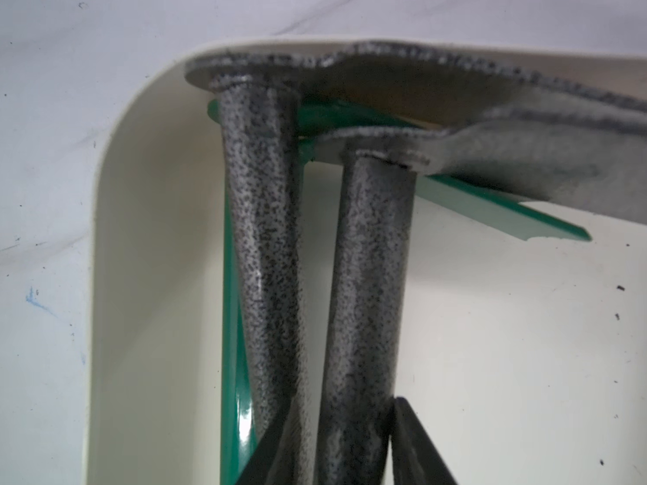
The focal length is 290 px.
[request] How far must the end effector travel sideways and vertically to aim directly at the boxed grey hoe at (x=367, y=277) (m)? Answer in a sentence.
[reply] To line the gripper up with the boxed grey hoe at (x=367, y=277), it should move 0.010 m right and 0.045 m up.
